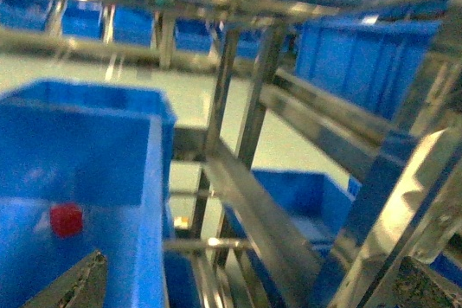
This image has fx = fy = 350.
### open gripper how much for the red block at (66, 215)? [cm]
4.6 centimetres

